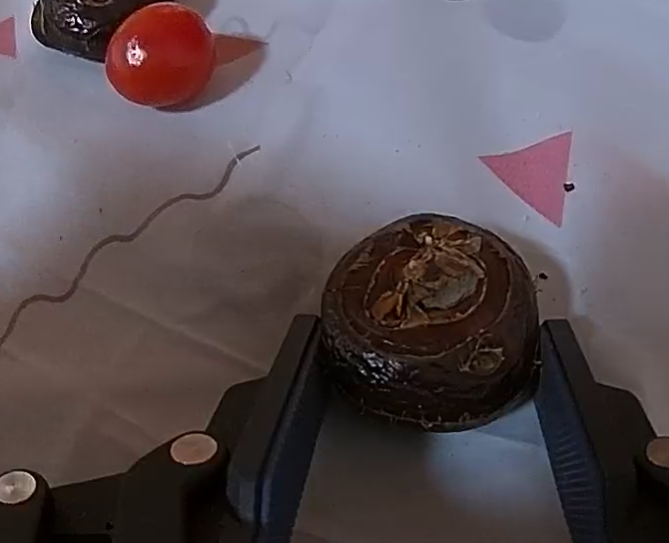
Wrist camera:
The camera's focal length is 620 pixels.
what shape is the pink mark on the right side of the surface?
it's a triangle.
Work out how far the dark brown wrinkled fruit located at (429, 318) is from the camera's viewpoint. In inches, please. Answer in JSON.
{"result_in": 4.1}
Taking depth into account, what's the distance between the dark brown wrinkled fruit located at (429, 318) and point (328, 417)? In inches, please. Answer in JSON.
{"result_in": 1.2}
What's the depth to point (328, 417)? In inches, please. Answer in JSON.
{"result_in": 4.6}
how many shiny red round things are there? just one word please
one
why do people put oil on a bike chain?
oil cuts down friction and helps keep the chain from rusting.
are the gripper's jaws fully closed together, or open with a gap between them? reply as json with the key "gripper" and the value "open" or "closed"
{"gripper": "open"}
